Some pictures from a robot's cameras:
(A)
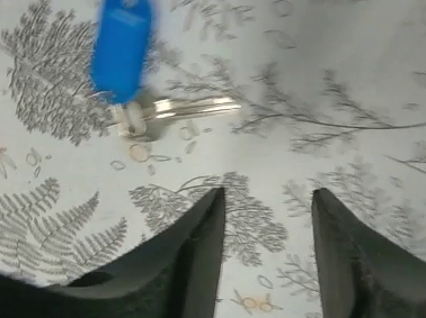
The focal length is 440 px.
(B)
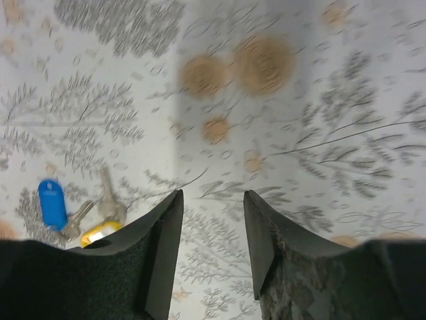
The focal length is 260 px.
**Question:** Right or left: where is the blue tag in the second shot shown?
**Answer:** left

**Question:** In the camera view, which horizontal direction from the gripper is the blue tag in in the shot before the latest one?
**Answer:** left

